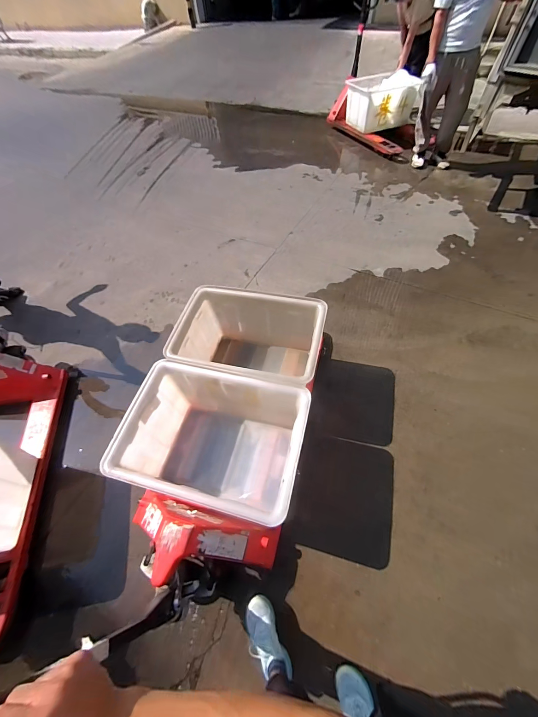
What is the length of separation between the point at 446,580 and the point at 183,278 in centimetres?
242.0

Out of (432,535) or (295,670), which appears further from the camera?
(432,535)

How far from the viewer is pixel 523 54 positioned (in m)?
1.724

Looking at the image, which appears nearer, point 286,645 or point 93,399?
point 286,645

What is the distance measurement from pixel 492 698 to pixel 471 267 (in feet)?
7.747

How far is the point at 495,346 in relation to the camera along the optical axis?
6.519 ft

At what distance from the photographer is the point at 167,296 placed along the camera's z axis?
2283 millimetres

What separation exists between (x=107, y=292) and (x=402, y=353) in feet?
7.214

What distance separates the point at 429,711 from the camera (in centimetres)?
105.4

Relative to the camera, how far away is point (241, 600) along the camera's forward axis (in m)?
1.249

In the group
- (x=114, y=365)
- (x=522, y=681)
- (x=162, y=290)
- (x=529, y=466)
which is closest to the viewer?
(x=522, y=681)

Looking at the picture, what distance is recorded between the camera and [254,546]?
4.013 feet

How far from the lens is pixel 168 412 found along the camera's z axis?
1456 mm

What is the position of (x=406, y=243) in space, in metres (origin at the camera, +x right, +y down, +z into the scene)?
(1.118, -0.934, 2.387)

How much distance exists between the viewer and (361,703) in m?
1.019

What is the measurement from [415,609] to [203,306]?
5.561 ft

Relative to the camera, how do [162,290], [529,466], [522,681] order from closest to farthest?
1. [522,681]
2. [529,466]
3. [162,290]

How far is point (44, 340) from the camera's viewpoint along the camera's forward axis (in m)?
2.160

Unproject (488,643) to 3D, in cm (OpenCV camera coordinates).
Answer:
(87.2, 113.0, 116.4)

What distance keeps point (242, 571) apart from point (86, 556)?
2.541 ft

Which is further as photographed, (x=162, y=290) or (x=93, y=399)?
(x=162, y=290)

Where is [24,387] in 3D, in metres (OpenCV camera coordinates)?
(-1.404, 0.165, 1.687)

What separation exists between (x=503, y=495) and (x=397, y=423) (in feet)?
1.753
